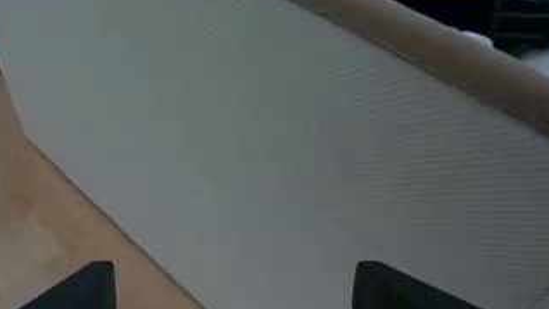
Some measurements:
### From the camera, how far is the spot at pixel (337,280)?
18.4 cm

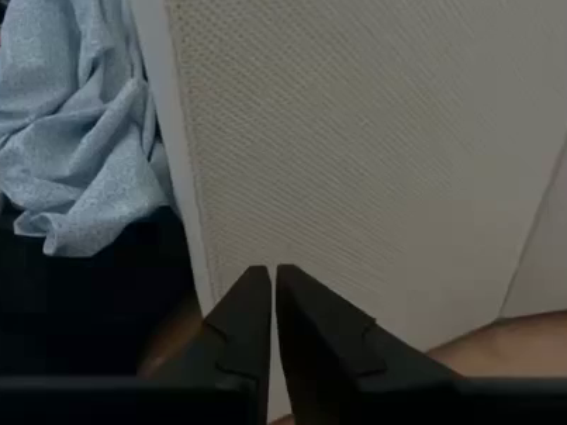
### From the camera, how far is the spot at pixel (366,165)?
14.2 cm

